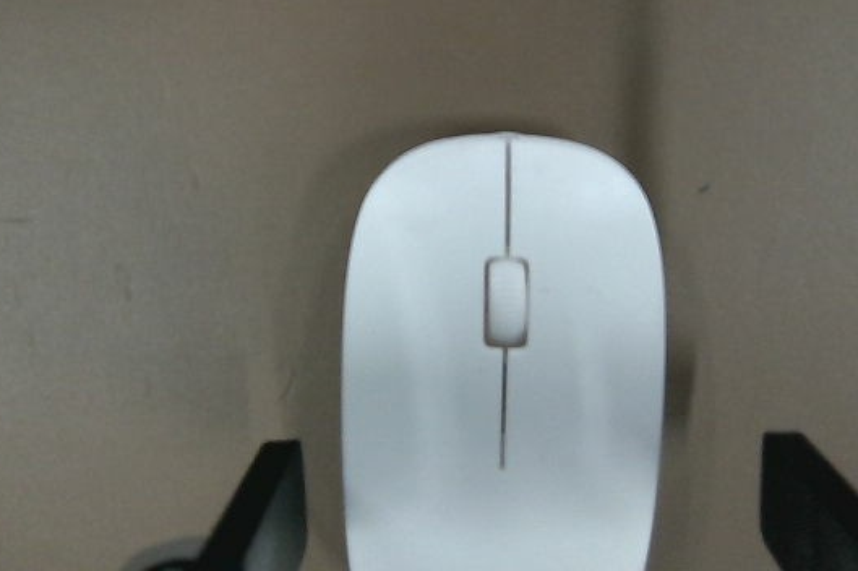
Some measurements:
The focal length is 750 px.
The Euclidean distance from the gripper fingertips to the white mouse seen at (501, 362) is 34 mm.
